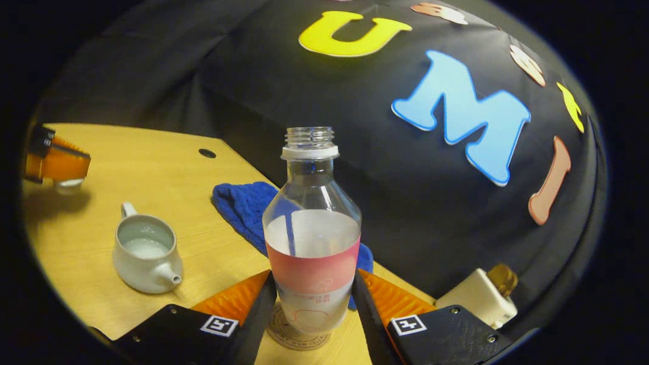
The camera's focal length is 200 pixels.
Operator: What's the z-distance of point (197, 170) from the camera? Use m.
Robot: Estimated at 0.413m.
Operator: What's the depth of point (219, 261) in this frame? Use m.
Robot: Point (219, 261) sits about 0.212m away.
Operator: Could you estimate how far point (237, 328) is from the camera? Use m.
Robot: Its depth is about 0.057m.
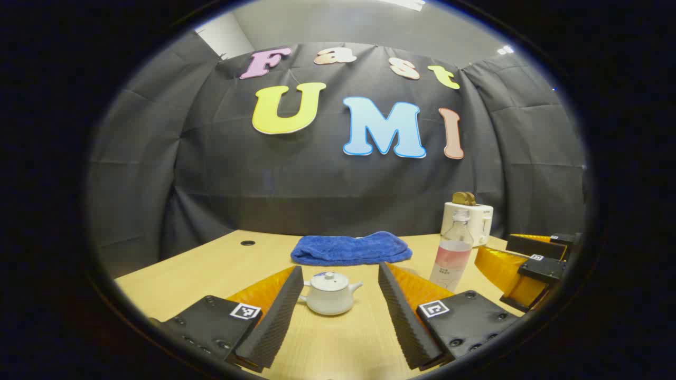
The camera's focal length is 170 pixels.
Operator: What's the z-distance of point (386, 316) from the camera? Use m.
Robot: Estimated at 0.211m.
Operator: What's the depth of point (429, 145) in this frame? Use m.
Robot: Point (429, 145) sits about 0.700m away.
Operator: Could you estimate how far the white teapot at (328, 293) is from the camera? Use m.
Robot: Its depth is about 0.222m.
